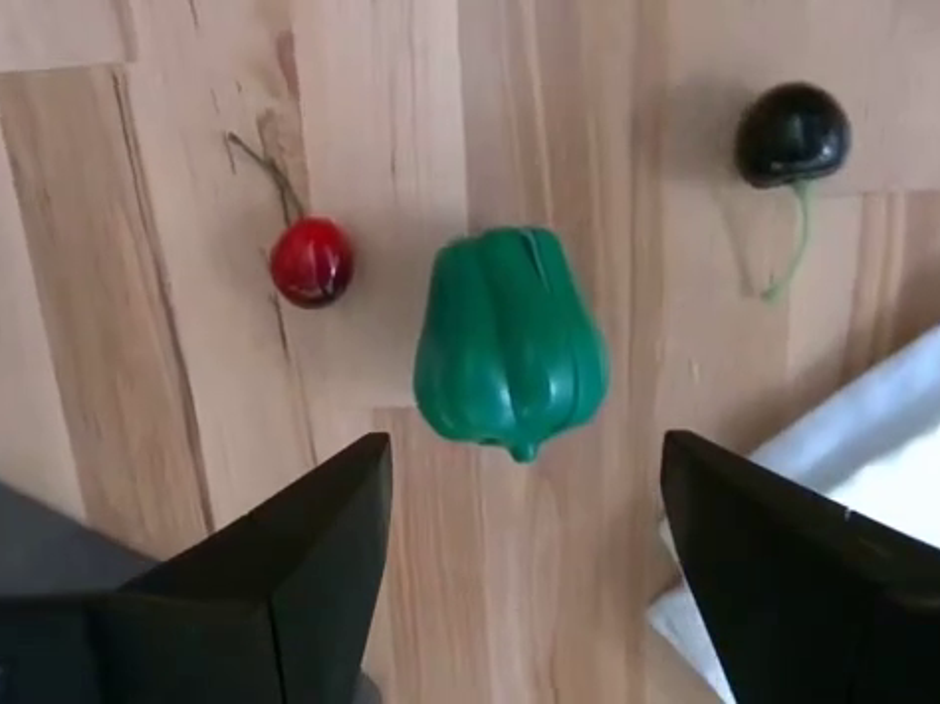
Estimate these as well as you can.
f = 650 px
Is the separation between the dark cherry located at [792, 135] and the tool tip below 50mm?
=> no
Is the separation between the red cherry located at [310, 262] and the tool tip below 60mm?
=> no
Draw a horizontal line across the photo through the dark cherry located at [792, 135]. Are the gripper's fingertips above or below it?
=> below
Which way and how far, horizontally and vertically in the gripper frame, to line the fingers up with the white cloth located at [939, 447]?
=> right by 111mm and down by 27mm
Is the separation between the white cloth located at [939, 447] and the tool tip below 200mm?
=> yes
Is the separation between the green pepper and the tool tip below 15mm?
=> no
